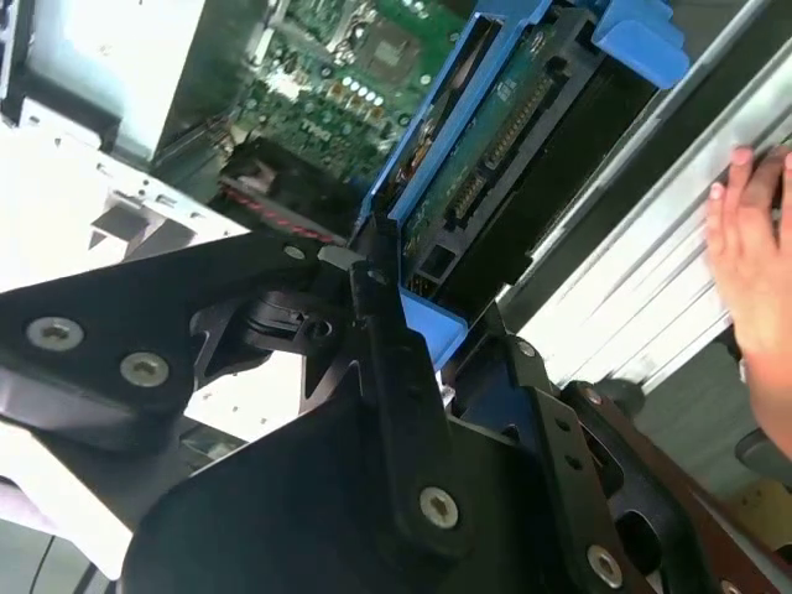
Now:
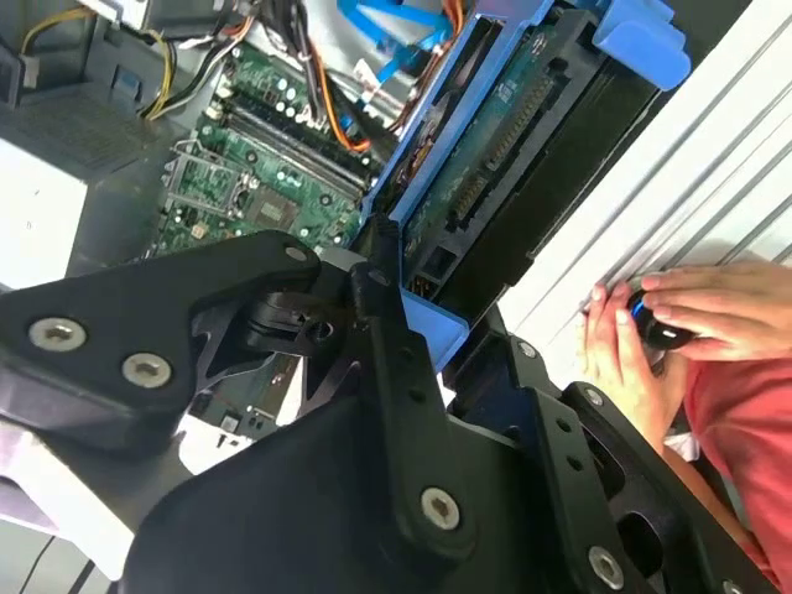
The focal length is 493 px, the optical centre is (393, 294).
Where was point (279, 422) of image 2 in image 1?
hidden
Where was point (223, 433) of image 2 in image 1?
hidden
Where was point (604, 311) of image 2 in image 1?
[763, 172]
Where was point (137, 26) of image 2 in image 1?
out of view
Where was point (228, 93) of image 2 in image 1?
out of view
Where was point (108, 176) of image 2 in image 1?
out of view
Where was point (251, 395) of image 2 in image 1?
hidden
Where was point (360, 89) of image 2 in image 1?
out of view
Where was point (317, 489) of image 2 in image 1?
on the gripper
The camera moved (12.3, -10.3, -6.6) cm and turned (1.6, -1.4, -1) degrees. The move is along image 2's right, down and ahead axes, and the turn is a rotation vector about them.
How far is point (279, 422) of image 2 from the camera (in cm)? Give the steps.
Match in image 1: hidden, so can't triangulate
Estimated depth ≈ 44.5 cm
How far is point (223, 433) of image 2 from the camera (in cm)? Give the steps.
Match in image 1: hidden, so can't triangulate
Estimated depth ≈ 39.3 cm
